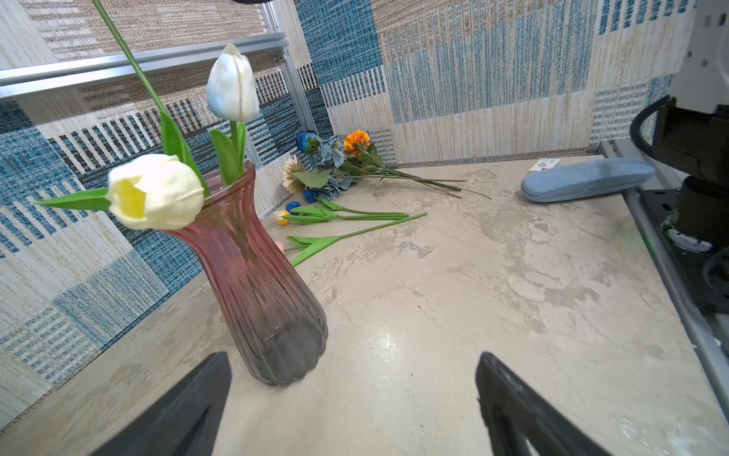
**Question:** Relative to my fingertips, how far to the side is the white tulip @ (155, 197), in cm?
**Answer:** 8.9 cm left

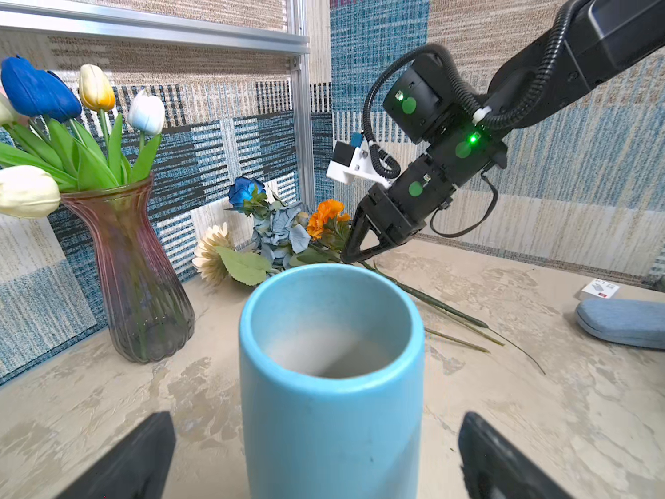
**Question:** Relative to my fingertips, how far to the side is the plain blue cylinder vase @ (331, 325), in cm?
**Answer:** 1.1 cm right

